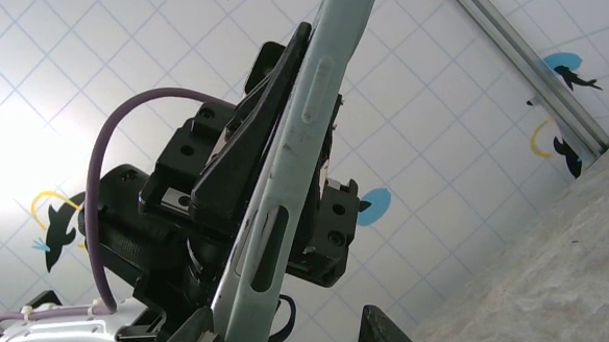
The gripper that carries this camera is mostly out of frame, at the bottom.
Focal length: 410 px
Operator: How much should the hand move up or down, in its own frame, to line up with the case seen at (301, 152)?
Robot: 1.4 inches up
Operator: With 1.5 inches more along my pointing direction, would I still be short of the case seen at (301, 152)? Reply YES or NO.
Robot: NO
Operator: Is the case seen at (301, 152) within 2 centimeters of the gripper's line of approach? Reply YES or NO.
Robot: NO
